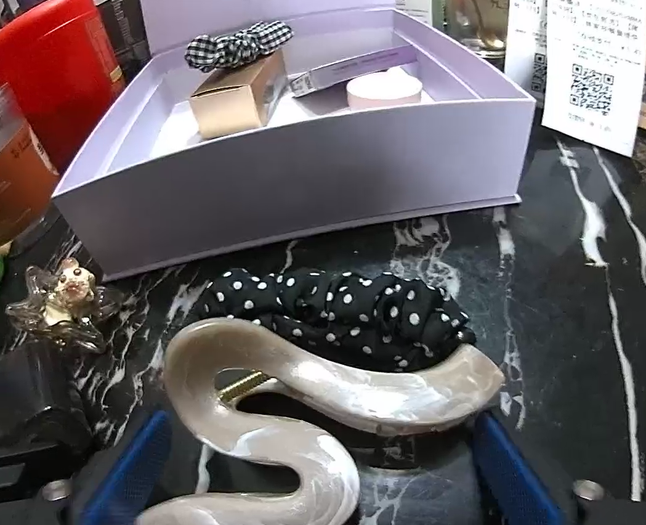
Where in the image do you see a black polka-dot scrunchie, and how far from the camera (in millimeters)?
[343, 315], 120 millimeters

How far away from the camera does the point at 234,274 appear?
14.0cm

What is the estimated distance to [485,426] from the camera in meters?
0.094

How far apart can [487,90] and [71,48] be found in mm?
278

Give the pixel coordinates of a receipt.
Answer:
(589, 7)

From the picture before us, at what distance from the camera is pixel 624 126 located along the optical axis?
7.30 inches

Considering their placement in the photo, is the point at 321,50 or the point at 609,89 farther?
the point at 321,50

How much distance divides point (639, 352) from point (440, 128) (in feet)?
0.412

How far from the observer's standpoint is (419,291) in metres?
0.115

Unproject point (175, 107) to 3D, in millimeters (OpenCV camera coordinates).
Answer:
(-135, -146, 312)

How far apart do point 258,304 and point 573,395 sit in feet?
0.390

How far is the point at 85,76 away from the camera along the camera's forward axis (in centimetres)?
22.0

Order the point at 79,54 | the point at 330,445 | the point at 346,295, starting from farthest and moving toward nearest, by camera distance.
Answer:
the point at 79,54
the point at 346,295
the point at 330,445

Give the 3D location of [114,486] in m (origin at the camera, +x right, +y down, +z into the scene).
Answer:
(-0.048, 0.050, 0.066)

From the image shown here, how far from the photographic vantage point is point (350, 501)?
0.077 meters

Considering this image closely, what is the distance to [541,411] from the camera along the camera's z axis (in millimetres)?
108

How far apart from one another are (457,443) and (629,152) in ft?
0.748

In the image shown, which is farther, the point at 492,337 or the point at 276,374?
the point at 492,337

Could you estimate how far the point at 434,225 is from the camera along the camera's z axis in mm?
172
